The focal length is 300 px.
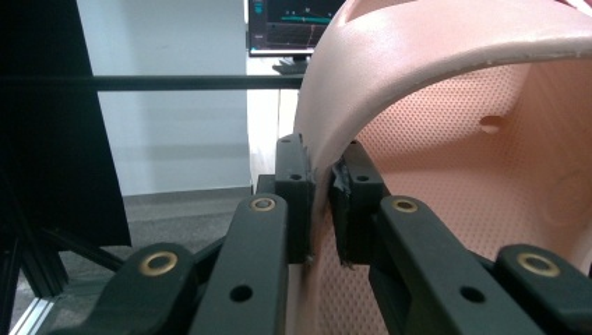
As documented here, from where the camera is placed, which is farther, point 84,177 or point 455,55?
point 84,177

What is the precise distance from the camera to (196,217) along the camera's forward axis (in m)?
1.618

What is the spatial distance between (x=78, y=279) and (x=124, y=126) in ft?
2.311

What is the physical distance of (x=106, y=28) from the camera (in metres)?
1.285

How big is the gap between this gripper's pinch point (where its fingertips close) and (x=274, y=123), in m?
1.994

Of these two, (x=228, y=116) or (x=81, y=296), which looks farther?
(x=228, y=116)

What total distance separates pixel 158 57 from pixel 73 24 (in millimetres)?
550

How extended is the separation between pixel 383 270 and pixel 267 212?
0.032 meters

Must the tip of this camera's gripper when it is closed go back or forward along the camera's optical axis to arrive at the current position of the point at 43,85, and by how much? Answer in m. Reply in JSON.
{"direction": "forward", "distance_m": 0.739}

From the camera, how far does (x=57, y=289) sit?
44.53 inches

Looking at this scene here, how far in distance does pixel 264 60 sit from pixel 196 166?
66.7 centimetres

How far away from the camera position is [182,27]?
4.406 feet

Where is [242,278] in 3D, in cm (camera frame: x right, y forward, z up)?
(-1.0, 5.4, -2.0)

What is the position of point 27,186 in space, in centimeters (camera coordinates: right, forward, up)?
(-87.7, 98.1, -6.1)

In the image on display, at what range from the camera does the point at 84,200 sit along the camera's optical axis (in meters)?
1.058

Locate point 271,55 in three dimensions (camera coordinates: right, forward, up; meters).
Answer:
(-0.121, 1.493, 0.556)

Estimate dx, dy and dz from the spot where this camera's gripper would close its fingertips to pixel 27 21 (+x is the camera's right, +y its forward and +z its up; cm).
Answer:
(-73.1, 69.8, 39.4)

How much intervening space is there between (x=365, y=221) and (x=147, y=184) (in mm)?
1753

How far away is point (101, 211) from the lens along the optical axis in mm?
1090

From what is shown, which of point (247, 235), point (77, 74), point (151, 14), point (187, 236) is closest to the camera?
point (247, 235)

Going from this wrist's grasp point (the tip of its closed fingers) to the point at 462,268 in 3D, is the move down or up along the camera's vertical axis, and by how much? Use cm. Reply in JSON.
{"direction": "down", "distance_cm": 1.7}

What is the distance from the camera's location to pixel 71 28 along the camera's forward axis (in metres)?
0.837

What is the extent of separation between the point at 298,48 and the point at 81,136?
1030mm

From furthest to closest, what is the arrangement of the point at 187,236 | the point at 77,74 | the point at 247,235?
the point at 187,236
the point at 77,74
the point at 247,235

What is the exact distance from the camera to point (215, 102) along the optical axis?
151.7 centimetres

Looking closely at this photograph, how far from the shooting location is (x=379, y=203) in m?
0.080

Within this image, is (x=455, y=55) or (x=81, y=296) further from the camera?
(x=81, y=296)
